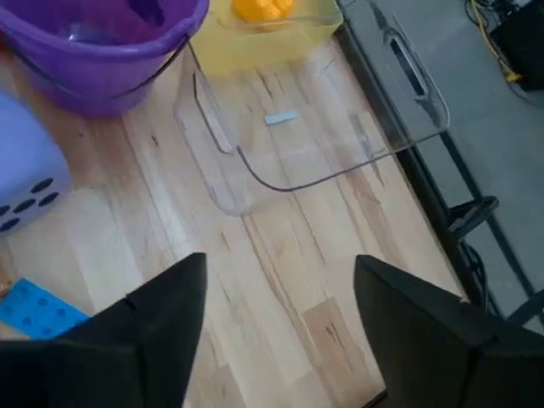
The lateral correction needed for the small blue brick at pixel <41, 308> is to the left.
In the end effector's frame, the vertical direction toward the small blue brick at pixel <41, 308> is down.
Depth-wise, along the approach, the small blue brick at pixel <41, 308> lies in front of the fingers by 13.8 cm.
